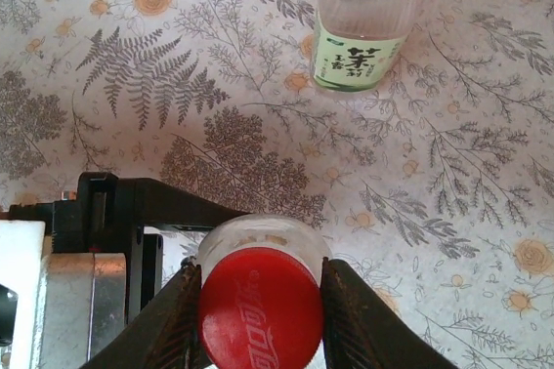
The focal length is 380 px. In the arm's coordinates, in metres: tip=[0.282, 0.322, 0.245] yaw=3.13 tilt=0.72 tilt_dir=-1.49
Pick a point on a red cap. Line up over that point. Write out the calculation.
Red cap: at (261, 330)
Spot straight below the gripper: (260, 283)
Offset right in the picture: about 0.001 m
Offset up in the picture: about -0.010 m
Picture right, in the arm's axes = (cos(yaw), sin(yaw)) = (cos(3.13), sin(3.13)) = (-1.000, 0.012)
Picture up, in the arm's axes = (-sin(yaw), cos(yaw)) = (-0.012, -1.000)
Move = offset right * picture right + offset up * picture up = 0.001 * (-1.000, 0.012) + (-0.010) * (-0.012, -1.000) = (-0.001, 0.010) m
Goal = tip + move = (0.282, 0.322) + (-0.001, 0.010) = (0.281, 0.332) m
Distance to move = sqrt((-0.001)^2 + 0.010^2) = 0.010 m
Lined up already (within 0.02 m)? 0.010 < 0.02, so yes
